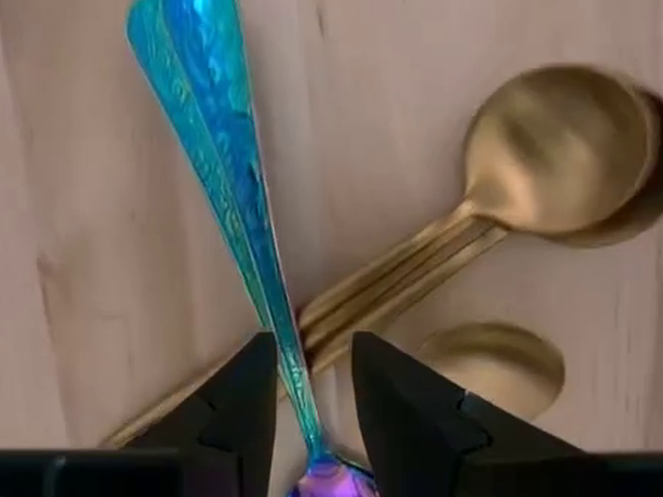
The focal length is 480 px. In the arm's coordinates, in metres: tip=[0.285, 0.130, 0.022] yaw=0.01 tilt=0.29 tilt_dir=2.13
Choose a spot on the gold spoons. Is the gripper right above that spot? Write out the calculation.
Gold spoons: at (548, 153)
Where the gripper would land: (327, 322)
Error right in the image ≈ 0.052 m
Error up in the image ≈ 0.044 m
Image right, in the arm's axes = (cos(yaw), sin(yaw)) = (cos(0.01), sin(0.01)) = (1.000, 0.010)
Image up, in the arm's axes = (-sin(yaw), cos(yaw)) = (-0.010, 1.000)
Move = error right × image right + error up × image up = 0.052 × (1.000, 0.010) + 0.044 × (-0.010, 1.000) = (0.052, 0.045) m
New position = tip + move = (0.285, 0.130) + (0.052, 0.045) = (0.337, 0.175) m
Length of the move = √(0.052² + 0.045²) = 0.069 m
Lined up (within 0.02 m)? 0.069 ≥ 0.02, so no
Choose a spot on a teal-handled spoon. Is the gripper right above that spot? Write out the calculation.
Teal-handled spoon: at (227, 174)
Where the gripper would land: (327, 322)
Error right in the image ≈ -0.025 m
Error up in the image ≈ 0.039 m
Image right, in the arm's axes = (cos(yaw), sin(yaw)) = (cos(0.01), sin(0.01)) = (1.000, 0.010)
Image up, in the arm's axes = (-sin(yaw), cos(yaw)) = (-0.010, 1.000)
Move = error right × image right + error up × image up = -0.025 × (1.000, 0.010) + 0.039 × (-0.010, 1.000) = (-0.025, 0.039) m
New position = tip + move = (0.285, 0.130) + (-0.025, 0.039) = (0.260, 0.169) m
Length of the move = √((-0.025)² + 0.039²) = 0.046 m
Lined up (within 0.02 m)? 0.046 ≥ 0.02, so no
